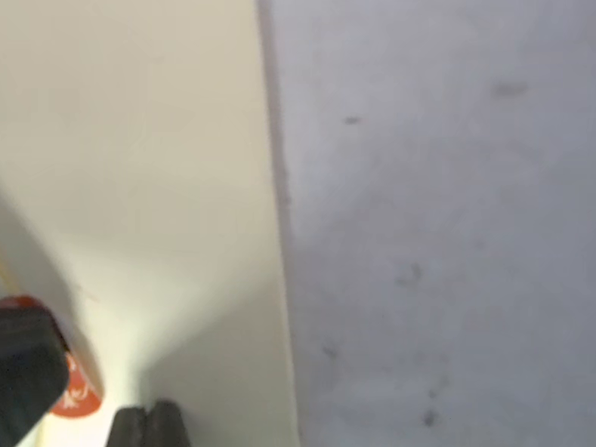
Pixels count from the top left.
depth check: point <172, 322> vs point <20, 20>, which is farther When point <172, 322> and point <20, 20> are compared by camera distance, the farther is point <172, 322>.
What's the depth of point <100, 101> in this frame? Point <100, 101> lies at roughly 70 millimetres from the camera.
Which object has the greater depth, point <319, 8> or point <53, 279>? For point <319, 8> versus point <53, 279>, the deeper object is point <53, 279>.
